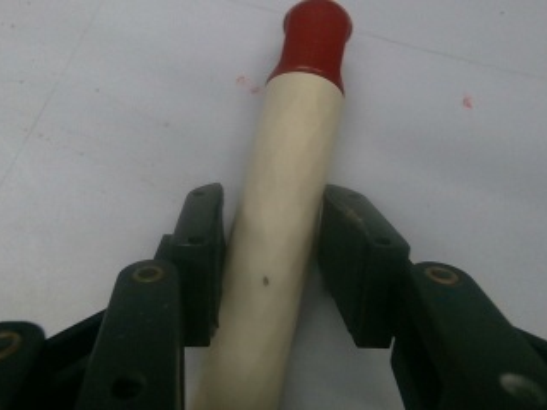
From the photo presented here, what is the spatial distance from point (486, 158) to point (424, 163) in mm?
20

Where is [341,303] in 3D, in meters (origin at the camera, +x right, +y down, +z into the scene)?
(0.015, 0.022, 0.083)

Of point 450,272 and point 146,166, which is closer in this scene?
point 450,272

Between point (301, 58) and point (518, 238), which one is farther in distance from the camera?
point (518, 238)

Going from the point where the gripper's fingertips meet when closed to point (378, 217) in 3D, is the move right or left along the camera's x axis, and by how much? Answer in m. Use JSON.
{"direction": "right", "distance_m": 0.023}

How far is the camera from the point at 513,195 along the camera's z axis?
0.400 feet

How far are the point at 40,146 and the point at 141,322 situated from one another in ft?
0.296

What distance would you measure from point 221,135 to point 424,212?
0.224 feet

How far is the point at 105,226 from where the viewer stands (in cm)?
11.0

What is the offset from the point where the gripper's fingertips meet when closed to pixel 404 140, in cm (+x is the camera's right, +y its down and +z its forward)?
(4.3, -2.7, 1.2)

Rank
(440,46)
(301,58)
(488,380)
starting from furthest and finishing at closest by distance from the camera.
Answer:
(440,46)
(301,58)
(488,380)

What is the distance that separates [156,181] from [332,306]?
0.066m

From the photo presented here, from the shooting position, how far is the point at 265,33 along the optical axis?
13.4cm

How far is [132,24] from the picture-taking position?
13.2 centimetres

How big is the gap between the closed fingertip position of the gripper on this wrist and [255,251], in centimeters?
3.1

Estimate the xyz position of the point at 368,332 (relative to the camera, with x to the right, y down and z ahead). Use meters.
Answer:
(0.019, 0.026, 0.077)

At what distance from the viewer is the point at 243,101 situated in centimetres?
12.5

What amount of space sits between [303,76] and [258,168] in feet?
0.083

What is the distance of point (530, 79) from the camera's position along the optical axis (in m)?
0.135

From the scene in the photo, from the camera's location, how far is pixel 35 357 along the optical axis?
5.2 centimetres

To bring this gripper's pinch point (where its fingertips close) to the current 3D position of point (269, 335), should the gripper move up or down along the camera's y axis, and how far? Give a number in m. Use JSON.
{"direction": "down", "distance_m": 0.021}

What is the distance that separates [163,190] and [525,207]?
112 mm

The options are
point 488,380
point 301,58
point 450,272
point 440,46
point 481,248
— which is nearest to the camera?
point 488,380

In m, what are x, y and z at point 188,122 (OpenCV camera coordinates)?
(-0.028, -0.028, 0.122)

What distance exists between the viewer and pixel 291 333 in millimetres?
83

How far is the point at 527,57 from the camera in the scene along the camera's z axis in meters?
0.138
